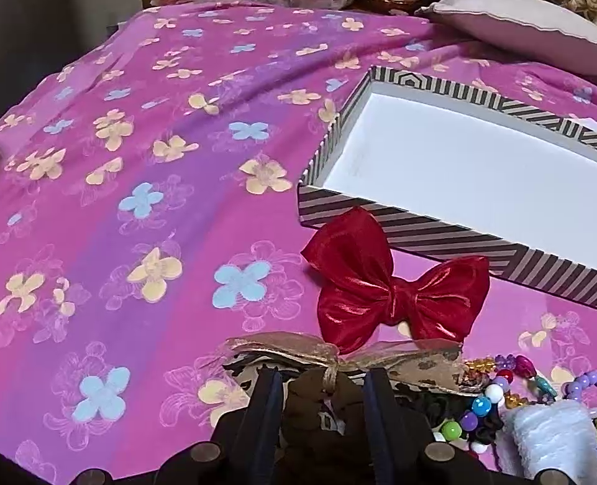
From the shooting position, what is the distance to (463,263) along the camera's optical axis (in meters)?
0.206

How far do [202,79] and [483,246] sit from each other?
0.404 m

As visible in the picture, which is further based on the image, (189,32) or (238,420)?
(189,32)

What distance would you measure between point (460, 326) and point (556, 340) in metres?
0.077

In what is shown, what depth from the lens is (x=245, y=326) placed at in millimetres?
222

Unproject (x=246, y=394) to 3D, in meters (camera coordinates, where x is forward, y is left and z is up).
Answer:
(0.194, 0.029, -0.081)

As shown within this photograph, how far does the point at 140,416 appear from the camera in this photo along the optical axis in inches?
7.23

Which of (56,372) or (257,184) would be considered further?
(257,184)

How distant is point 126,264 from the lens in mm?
256

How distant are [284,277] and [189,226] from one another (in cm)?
8.6

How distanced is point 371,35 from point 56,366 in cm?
57.5

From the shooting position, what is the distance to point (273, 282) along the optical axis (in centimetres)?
24.3

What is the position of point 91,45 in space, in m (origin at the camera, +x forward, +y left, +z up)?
(1.384, 0.947, 0.912)

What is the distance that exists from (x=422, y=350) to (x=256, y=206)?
0.572ft

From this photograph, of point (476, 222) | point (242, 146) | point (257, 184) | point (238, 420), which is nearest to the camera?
point (238, 420)

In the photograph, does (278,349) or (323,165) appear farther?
(323,165)

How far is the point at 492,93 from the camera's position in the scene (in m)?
0.352

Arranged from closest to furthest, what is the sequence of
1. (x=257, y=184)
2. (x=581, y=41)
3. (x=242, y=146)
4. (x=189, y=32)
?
(x=257, y=184), (x=242, y=146), (x=581, y=41), (x=189, y=32)

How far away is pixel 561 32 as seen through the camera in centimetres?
42.3

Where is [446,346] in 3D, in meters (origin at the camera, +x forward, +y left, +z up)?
(0.155, -0.065, -0.045)

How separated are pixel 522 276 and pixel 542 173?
0.158 m

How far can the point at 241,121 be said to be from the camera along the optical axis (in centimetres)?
37.6

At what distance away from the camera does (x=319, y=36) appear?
21.88 inches
